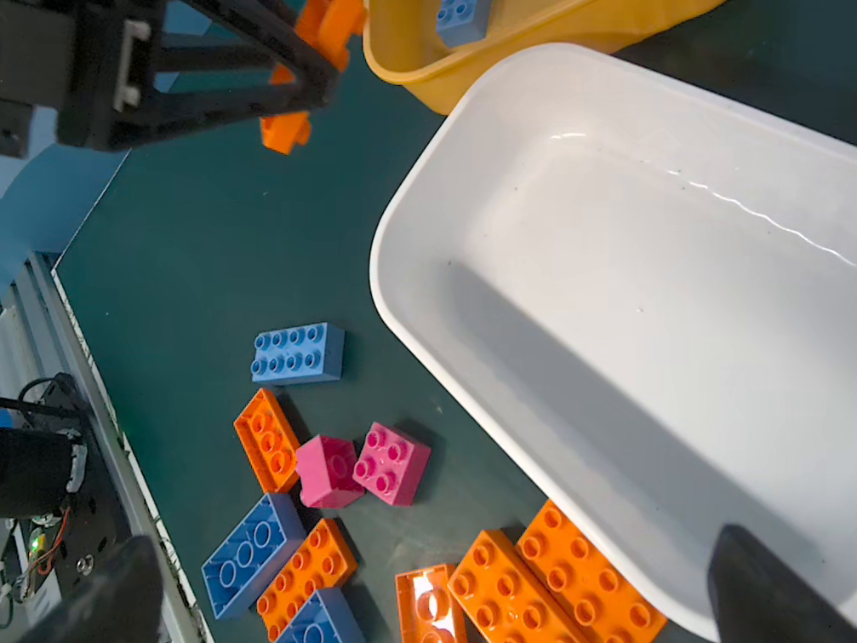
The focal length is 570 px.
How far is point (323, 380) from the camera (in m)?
0.39
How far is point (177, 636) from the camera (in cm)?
37.8
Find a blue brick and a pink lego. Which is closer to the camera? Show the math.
Blue brick: pixel (296, 355), depth ≈ 38.2 cm
Pink lego: pixel (393, 462), depth ≈ 31.1 cm
Compare the depths: 31.1 < 38.2
Answer: pink lego
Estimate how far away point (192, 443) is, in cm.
43.5
